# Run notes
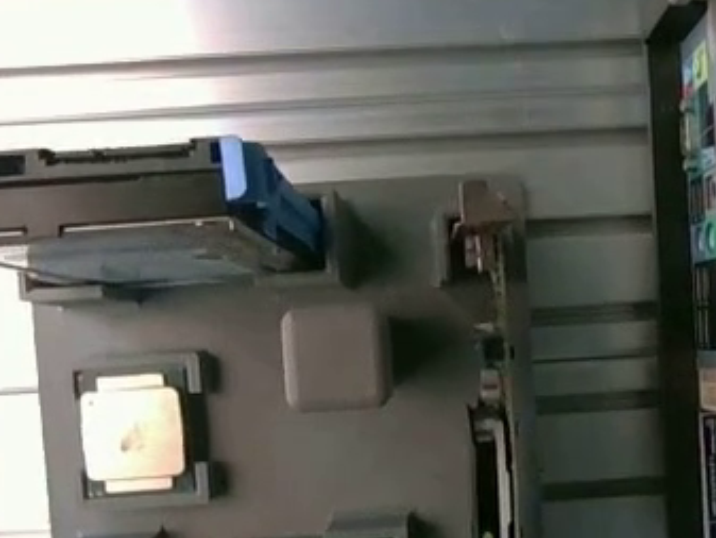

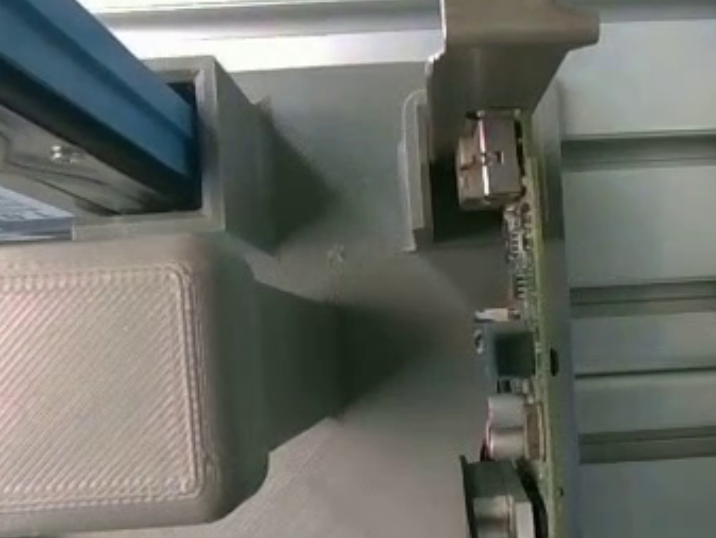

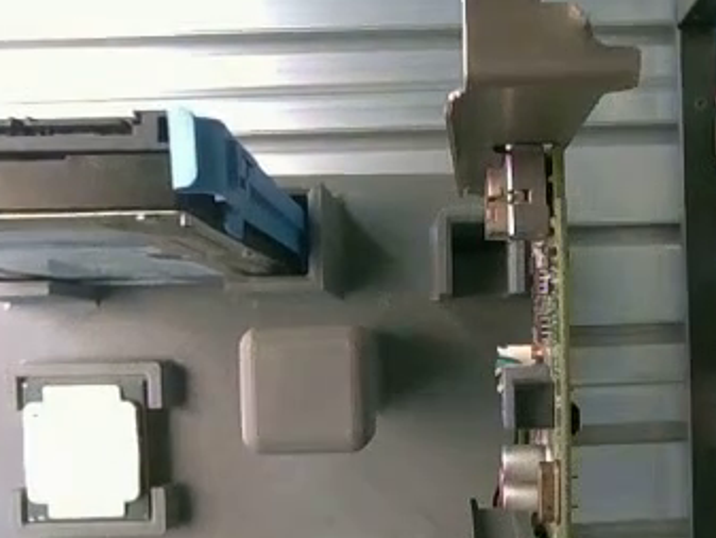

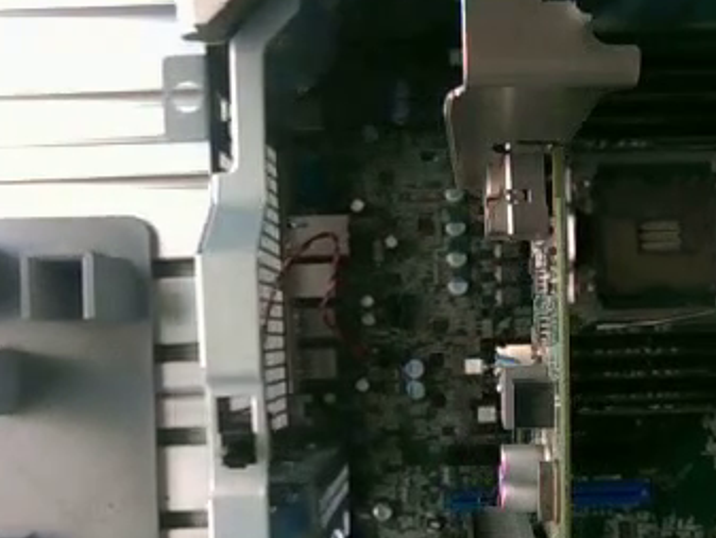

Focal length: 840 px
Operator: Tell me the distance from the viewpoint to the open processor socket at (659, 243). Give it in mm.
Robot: 368
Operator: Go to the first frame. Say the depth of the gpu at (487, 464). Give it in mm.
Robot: 288
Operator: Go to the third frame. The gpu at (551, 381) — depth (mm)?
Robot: 142
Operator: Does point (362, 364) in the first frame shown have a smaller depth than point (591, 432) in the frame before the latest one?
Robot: Yes
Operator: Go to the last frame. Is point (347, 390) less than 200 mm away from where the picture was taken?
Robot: No
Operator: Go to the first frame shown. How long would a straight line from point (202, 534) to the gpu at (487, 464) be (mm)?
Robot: 151
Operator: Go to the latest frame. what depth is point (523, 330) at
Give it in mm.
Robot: 373
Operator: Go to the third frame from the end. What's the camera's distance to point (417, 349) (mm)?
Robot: 220
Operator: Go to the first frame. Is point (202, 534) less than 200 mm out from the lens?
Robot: No
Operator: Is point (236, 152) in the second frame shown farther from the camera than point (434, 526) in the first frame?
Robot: No
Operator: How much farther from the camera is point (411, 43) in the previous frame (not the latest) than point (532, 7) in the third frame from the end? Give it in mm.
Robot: 242
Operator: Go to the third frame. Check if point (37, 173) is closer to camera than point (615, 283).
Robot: Yes
